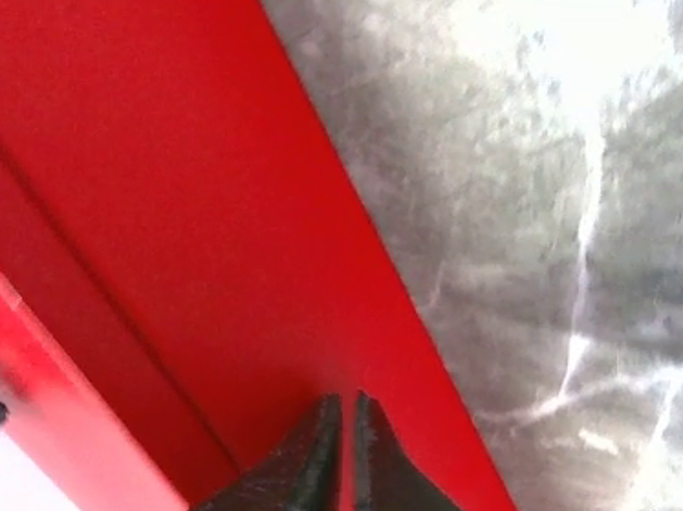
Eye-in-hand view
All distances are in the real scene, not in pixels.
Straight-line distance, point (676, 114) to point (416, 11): 4.2 cm.
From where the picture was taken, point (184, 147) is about 12.4 cm away.
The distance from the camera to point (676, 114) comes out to 9.5 cm.
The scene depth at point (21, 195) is 10.6 cm.
